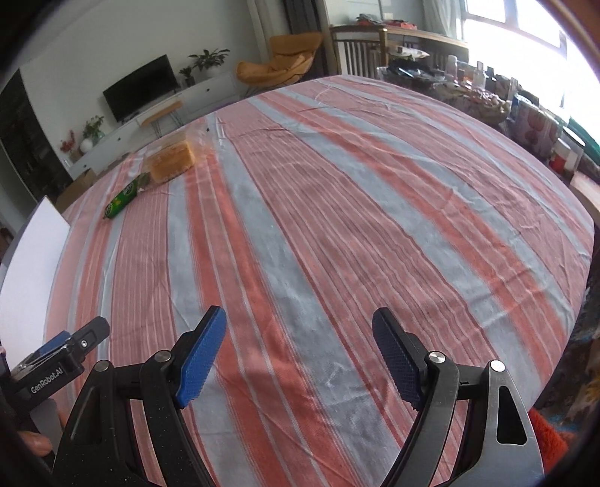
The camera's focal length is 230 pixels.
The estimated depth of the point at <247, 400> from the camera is 4.6 inches.
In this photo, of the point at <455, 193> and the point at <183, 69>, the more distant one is the point at <183, 69>.
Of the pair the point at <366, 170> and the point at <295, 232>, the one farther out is the point at <366, 170>.
